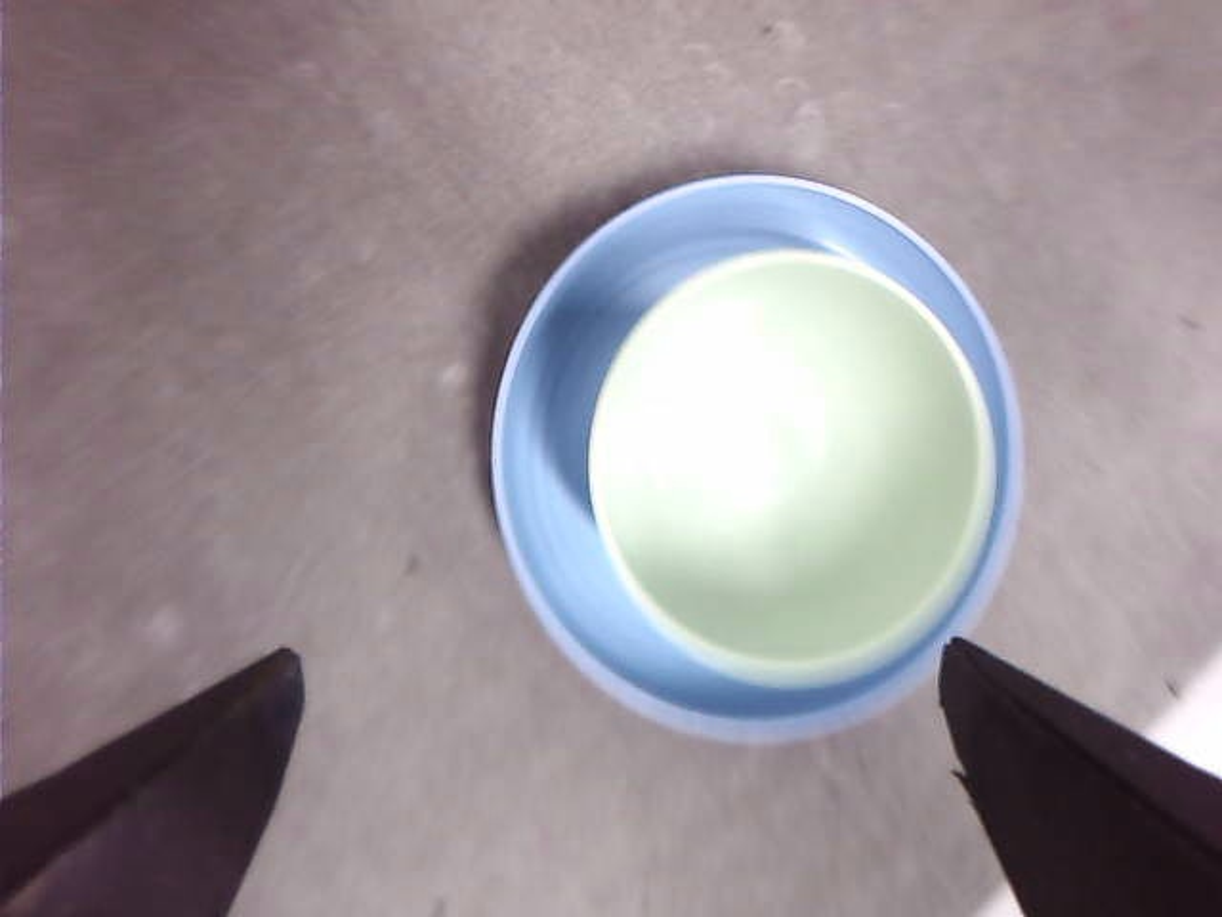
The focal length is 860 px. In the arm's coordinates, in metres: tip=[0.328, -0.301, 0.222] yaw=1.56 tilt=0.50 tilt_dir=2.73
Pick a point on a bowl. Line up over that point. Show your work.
Bowl: at (795, 467)
Spot straight below the gripper: (516, 597)
Offset right in the picture ≈ 0.106 m
Offset up in the picture ≈ 0.049 m
Picture right, in the arm's axes = (cos(yaw), sin(yaw)) = (cos(1.56), sin(1.56)) = (0.011, 1.000)
Picture up, in the arm's axes = (-sin(yaw), cos(yaw)) = (-1.000, 0.011)
Move = offset right × picture right + offset up × picture up = 0.106 × (0.011, 1.000) + 0.049 × (-1.000, 0.011) = (-0.048, 0.107) m
New position = tip + move = (0.328, -0.301) + (-0.048, 0.107) = (0.280, -0.194) m
Distance to move = √((-0.048)² + 0.107²) = 0.117 m
Already lined up (within 0.02 m)? 0.117 ≥ 0.02, so no
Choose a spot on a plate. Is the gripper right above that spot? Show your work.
Plate: at (545, 411)
Spot straight below the gripper: (516, 597)
Offset right in the picture ≈ 0.008 m
Offset up in the picture ≈ 0.065 m
Picture right, in the arm's axes = (cos(yaw), sin(yaw)) = (cos(1.56), sin(1.56)) = (0.011, 1.000)
Picture up, in the arm's axes = (-sin(yaw), cos(yaw)) = (-1.000, 0.011)
Move = offset right × picture right + offset up × picture up = 0.008 × (0.011, 1.000) + 0.065 × (-1.000, 0.011) = (-0.065, 0.009) m
New position = tip + move = (0.328, -0.301) + (-0.065, 0.009) = (0.263, -0.292) m
Distance to move = √((-0.065)² + 0.009²) = 0.066 m
Lined up (within 0.02 m)? 0.066 ≥ 0.02, so no
